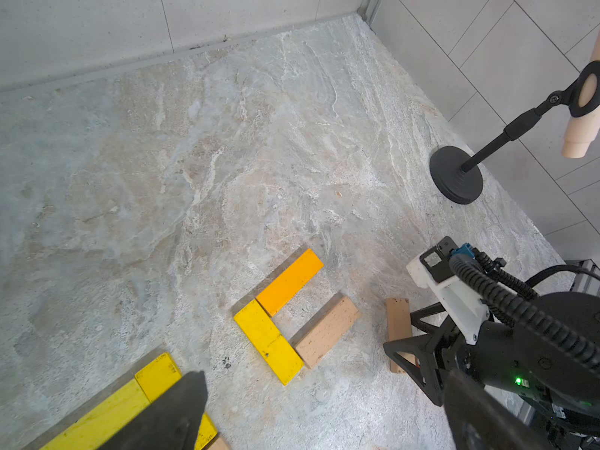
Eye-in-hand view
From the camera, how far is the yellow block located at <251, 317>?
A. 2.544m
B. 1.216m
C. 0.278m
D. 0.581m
C. 0.278m
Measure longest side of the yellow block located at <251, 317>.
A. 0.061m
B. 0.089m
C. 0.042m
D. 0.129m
B. 0.089m
